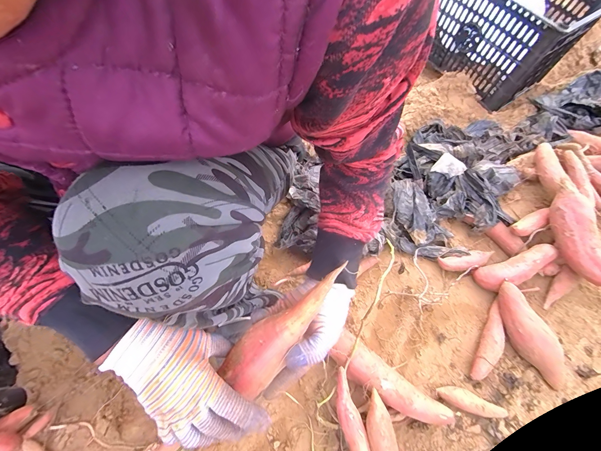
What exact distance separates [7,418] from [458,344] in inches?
30.94

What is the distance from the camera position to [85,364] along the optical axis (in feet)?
1.710

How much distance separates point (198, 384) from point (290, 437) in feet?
0.951

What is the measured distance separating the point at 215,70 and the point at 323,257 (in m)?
0.272

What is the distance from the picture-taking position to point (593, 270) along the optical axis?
0.566 m

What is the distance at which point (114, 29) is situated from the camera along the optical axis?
0.363 feet

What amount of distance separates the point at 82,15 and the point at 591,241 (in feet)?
2.738

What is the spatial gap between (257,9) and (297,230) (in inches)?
23.36

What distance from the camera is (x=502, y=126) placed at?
93.8cm

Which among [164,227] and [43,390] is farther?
[43,390]

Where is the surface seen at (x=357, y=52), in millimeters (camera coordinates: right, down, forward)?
(25, -77, 125)

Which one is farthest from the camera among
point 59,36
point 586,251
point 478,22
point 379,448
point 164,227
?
point 478,22

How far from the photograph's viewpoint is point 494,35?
3.086ft

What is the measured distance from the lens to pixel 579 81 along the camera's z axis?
3.487 ft

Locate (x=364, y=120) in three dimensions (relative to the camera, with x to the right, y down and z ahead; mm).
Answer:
(50, -82, 220)

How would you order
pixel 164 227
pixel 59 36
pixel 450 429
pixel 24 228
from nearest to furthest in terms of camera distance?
pixel 59 36 → pixel 164 227 → pixel 24 228 → pixel 450 429

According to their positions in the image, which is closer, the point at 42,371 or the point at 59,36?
the point at 59,36

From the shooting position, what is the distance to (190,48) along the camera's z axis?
11.4cm

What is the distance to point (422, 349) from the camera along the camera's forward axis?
54.6 centimetres

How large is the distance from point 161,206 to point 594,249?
79.4cm

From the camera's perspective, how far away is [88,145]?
13.8cm

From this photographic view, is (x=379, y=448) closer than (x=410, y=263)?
Yes

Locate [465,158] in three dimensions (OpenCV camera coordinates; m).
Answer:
(0.440, -0.179, 0.746)
